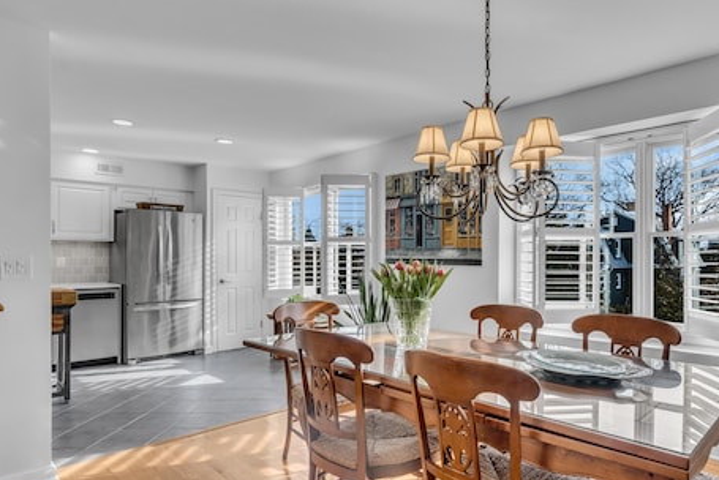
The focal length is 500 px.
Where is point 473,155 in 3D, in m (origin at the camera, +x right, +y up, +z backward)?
(0.55, 0.40, -2.36)

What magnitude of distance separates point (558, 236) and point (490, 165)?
1.71 meters

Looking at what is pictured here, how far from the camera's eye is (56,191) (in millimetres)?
5735

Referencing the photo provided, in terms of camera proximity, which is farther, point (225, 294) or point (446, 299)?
point (225, 294)

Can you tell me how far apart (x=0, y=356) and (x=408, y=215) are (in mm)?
3105

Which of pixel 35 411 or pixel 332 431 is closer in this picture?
pixel 332 431

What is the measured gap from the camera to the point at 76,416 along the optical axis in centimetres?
400

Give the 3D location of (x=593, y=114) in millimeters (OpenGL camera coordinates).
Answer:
(1604, 859, -3314)

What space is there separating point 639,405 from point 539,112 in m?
2.67

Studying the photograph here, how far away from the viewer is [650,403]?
1475 mm

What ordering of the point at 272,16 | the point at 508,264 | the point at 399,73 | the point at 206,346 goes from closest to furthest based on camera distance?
the point at 272,16
the point at 399,73
the point at 508,264
the point at 206,346

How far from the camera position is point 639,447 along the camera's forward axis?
3.82 ft

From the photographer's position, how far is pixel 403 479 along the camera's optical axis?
2774 mm

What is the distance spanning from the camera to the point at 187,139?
17.1 ft

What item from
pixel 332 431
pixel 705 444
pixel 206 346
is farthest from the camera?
pixel 206 346

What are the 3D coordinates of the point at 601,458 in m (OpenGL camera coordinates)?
(0.64, -0.58, -1.26)

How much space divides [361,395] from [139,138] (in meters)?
4.25

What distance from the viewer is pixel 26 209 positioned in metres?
2.83

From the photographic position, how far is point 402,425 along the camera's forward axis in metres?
2.23

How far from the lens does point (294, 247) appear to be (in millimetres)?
6165

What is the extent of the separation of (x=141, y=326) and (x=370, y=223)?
2849 millimetres

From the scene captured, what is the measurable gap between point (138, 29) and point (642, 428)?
9.36 ft
